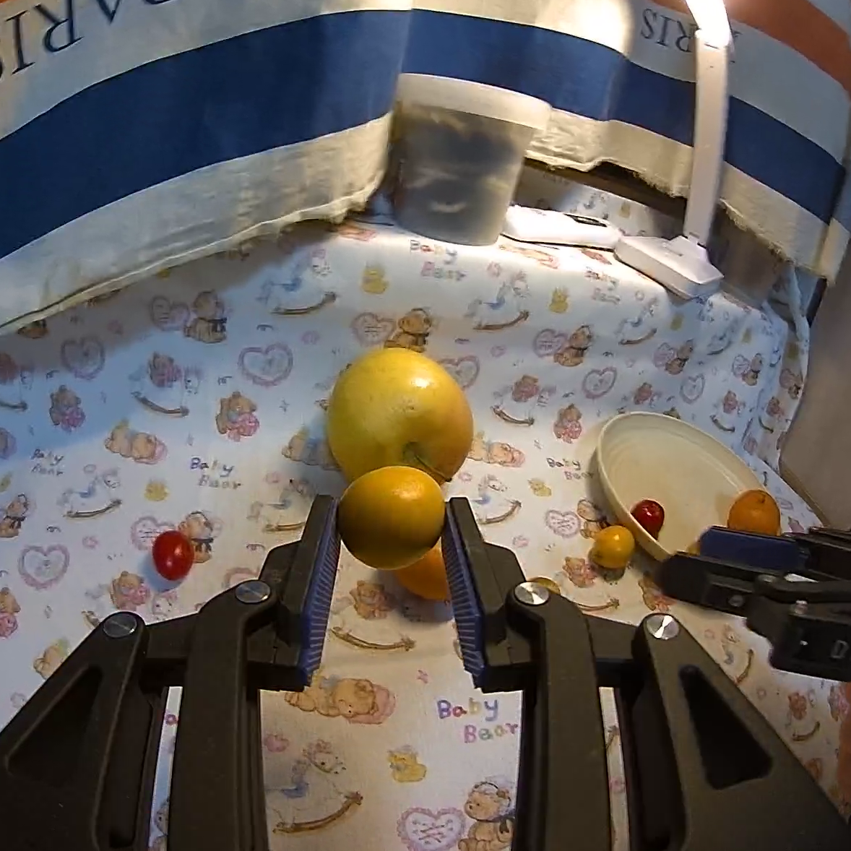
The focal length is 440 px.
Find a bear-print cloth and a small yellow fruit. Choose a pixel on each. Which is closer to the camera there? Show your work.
Bear-print cloth: pixel (24, 467), depth: about 23.8 cm
Small yellow fruit: pixel (389, 519), depth: about 10.6 cm
Comparison: 10.6 < 23.8
Answer: small yellow fruit
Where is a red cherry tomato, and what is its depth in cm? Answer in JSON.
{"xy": [173, 555], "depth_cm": 19.9}
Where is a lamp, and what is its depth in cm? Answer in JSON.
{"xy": [678, 262], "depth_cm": 30.4}
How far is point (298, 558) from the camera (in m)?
0.090
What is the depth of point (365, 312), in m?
0.275
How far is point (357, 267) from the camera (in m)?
0.257
